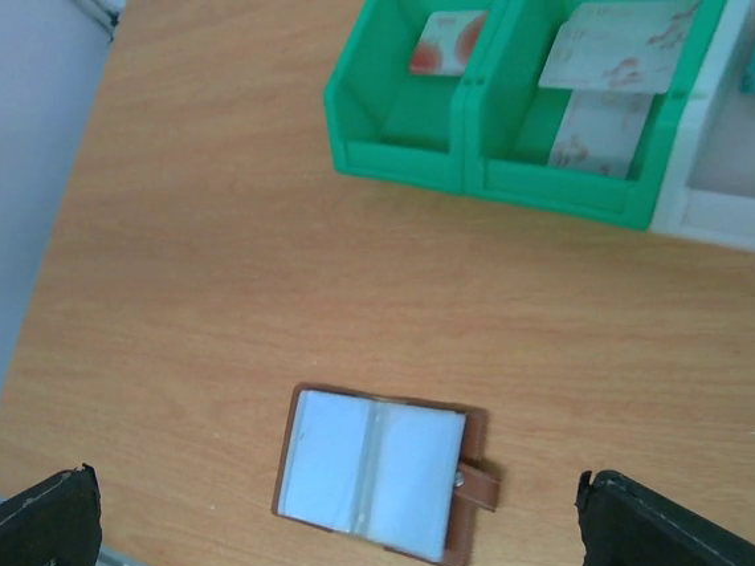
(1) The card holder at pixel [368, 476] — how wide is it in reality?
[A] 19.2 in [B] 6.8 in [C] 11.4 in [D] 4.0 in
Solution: D
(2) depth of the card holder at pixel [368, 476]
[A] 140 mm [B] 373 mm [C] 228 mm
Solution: B
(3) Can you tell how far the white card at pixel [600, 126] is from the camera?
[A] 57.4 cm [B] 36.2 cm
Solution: B
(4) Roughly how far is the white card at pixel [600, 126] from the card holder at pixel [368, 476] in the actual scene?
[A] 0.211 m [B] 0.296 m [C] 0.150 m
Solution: B
